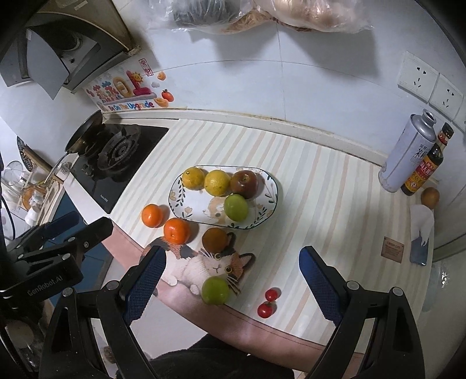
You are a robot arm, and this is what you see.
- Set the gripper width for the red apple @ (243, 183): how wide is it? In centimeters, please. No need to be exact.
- 6 cm
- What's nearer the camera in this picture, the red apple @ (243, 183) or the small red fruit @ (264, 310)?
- the small red fruit
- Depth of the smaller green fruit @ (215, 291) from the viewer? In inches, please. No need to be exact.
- 12 in
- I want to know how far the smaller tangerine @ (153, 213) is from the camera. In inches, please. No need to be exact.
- 17 in
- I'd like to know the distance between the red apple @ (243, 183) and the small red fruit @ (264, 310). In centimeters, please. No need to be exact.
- 27 cm
